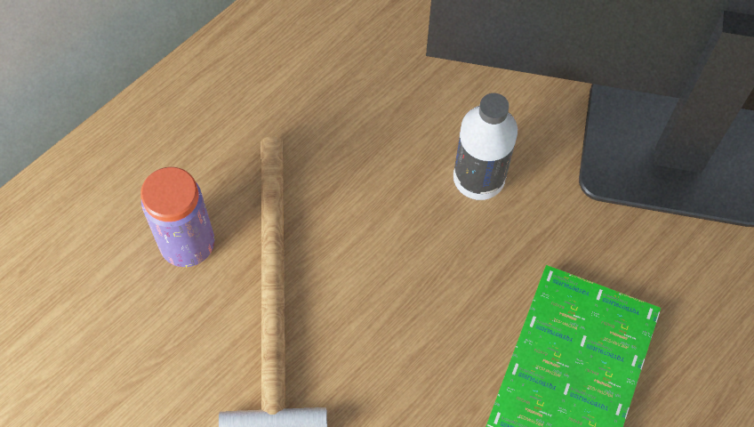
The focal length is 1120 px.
The 3D distance between the point at (278, 329) and the bottle at pixel (485, 148) comes to 29.1 cm.
The depth of the hammer at pixel (273, 310) is 119.4 cm.
From the lens, the bottle at pixel (485, 148) is about 117.5 cm away.
From where the picture was taken, the point at (597, 23) is about 111.4 cm away.
